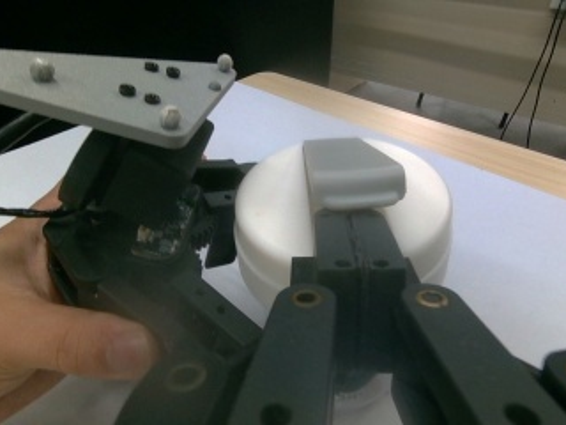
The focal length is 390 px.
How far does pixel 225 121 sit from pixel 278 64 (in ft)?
2.517

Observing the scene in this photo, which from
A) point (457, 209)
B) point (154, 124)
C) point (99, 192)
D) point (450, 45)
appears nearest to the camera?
point (154, 124)

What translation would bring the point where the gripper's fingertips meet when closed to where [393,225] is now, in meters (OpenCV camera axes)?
(0.013, -0.003, -0.009)

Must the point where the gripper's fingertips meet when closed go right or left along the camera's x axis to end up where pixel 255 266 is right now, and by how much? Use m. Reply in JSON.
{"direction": "left", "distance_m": 0.025}

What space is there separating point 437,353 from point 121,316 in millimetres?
102

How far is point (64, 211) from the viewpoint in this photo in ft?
0.459

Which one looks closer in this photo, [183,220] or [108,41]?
[183,220]

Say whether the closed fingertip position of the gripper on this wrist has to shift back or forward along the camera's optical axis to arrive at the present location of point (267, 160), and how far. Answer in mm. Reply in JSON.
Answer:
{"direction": "forward", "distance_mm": 42}

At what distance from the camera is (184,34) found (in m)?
0.869

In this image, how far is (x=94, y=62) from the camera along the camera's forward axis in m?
0.121

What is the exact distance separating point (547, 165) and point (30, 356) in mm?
432

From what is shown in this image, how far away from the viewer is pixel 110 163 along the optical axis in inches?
4.71

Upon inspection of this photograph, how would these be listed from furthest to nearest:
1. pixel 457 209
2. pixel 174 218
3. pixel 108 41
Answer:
pixel 108 41
pixel 457 209
pixel 174 218

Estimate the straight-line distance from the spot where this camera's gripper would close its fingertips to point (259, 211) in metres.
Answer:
0.026

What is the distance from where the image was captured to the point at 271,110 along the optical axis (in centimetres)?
45.2

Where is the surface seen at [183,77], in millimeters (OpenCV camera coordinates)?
(-33, -46, 132)

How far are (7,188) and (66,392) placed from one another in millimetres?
237

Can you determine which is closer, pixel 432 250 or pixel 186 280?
pixel 432 250

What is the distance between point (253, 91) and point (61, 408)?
15.58 inches

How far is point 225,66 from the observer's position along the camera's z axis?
0.144 m

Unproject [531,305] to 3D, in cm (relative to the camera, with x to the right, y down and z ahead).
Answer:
(15.2, 5.7, 22.4)

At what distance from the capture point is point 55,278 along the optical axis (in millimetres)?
144

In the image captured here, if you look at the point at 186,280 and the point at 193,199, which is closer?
the point at 186,280

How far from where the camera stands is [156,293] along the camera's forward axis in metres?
0.133

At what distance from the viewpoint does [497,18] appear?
1141 millimetres

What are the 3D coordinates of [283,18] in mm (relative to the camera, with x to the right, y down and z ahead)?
(4, -542, 1073)

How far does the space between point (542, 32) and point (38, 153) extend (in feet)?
4.338
